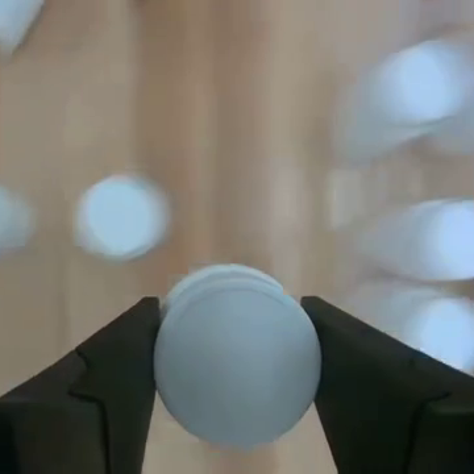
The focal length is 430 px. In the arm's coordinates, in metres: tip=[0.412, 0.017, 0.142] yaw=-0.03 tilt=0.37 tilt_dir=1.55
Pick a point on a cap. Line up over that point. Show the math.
Cap: pixel (123, 208)
Spot straight below the gripper: (231, 312)
Error right in the image: about -0.041 m
Error up in the image: about 0.035 m
Image right, in the arm's axes = (cos(yaw), sin(yaw)) = (cos(-0.03), sin(-0.03)) = (1.000, -0.030)
Image up, in the arm's axes = (-sin(yaw), cos(yaw)) = (0.030, 1.000)
Move = error right * image right + error up * image up = -0.041 * (1.000, -0.030) + 0.035 * (0.030, 1.000) = (-0.040, 0.036) m
Goal = tip + move = (0.412, 0.017) + (-0.040, 0.036) = (0.372, 0.053) m
Distance to move = sqrt((-0.040)^2 + 0.036^2) = 0.054 m
Lined up to begin with (within 0.02 m)? 0.054 >= 0.02, so no
